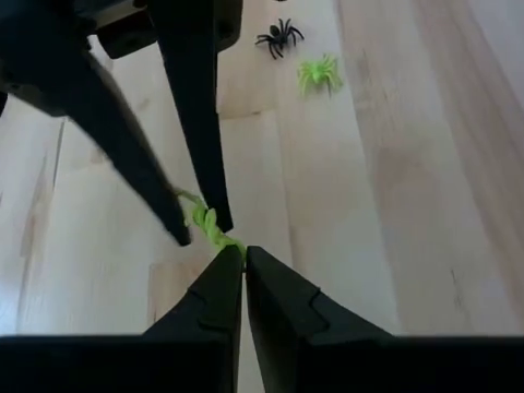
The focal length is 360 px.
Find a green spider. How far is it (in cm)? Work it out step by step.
Pixel: (319, 72)
Edge pixels: (300, 81), (338, 71)
Apparent size = sqrt((338 - 300)**2 + (81 - 71)**2) = 39 px
True size ~ 2.4 cm
Distance from the camera = focal length * true size / apparent size = 360 * 2.4 / 39 = 22.2 cm
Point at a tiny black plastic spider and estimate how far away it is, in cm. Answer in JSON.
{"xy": [277, 37], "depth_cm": 24.6}
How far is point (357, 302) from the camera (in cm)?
17.1
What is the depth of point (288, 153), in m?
0.212
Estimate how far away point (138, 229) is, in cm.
23.1
